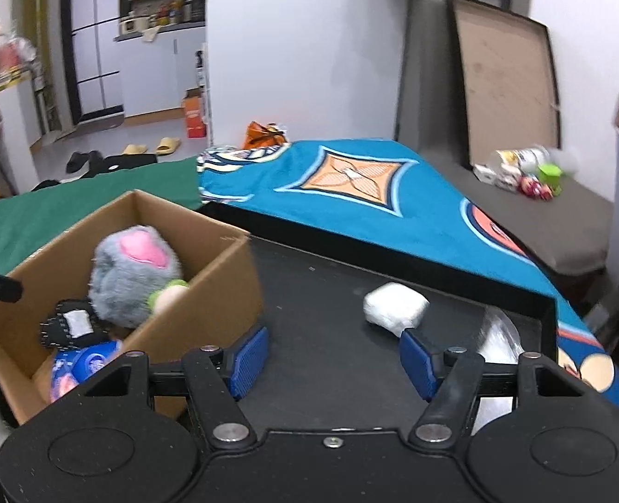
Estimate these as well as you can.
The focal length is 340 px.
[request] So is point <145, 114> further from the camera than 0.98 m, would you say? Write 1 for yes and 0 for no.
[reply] 1
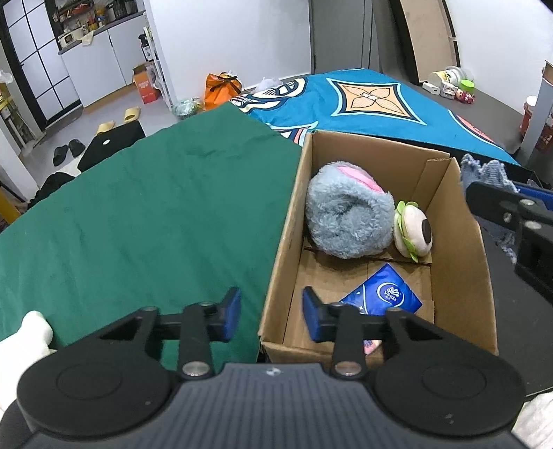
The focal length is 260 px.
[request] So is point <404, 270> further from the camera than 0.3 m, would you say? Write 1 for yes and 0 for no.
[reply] 0
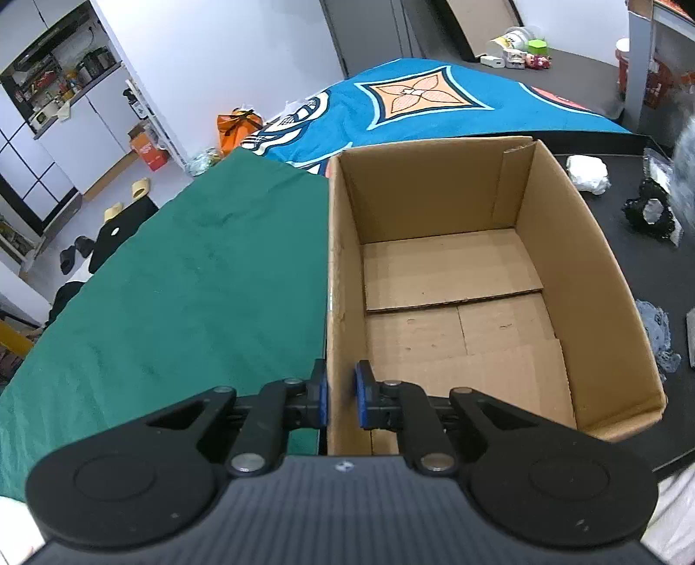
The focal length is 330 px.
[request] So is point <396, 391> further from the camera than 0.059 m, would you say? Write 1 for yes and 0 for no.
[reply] 1
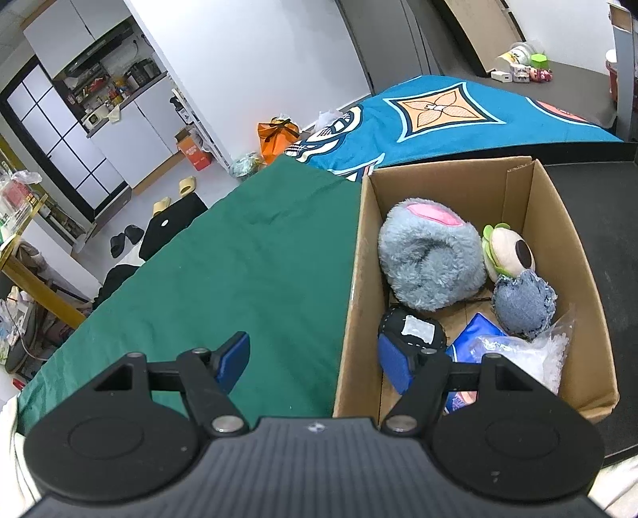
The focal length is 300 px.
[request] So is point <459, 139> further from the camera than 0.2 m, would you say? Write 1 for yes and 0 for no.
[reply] 1
